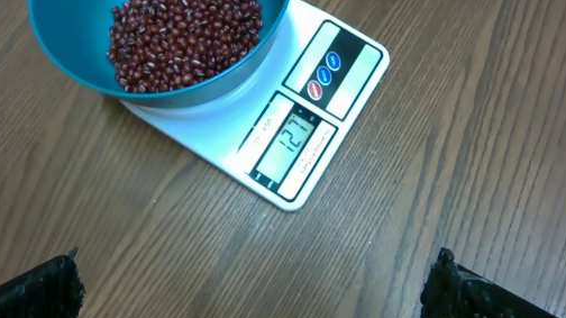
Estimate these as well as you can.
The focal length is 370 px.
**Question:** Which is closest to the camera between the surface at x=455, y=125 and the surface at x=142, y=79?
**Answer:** the surface at x=142, y=79

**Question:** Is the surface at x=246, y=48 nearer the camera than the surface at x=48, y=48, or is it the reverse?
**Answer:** the surface at x=48, y=48

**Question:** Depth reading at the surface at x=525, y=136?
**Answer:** 288 mm

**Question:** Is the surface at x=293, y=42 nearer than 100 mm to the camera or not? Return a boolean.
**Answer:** false

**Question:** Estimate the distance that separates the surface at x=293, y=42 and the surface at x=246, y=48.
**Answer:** 50 mm

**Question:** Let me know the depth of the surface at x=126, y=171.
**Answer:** 292 mm

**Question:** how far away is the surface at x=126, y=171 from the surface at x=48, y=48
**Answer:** 115 mm

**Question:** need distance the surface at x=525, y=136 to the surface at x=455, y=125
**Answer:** 51 mm

